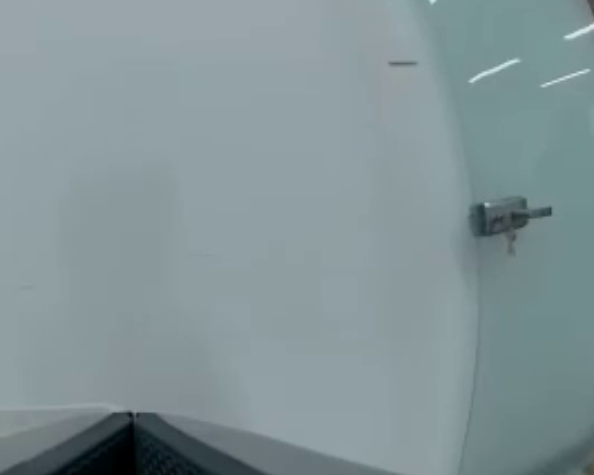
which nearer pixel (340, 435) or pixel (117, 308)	pixel (117, 308)
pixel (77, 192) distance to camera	66.0 cm
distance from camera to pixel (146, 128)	70.5 cm
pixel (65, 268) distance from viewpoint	65.9 cm
